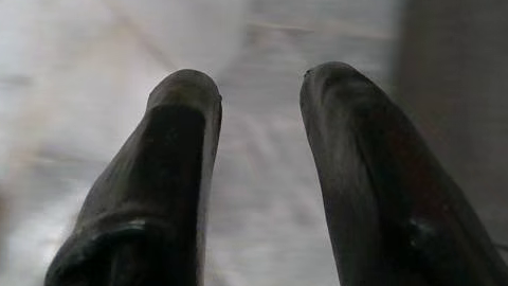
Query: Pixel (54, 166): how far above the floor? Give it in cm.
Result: approximately 0 cm
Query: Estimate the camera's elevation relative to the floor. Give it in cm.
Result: approximately 65 cm
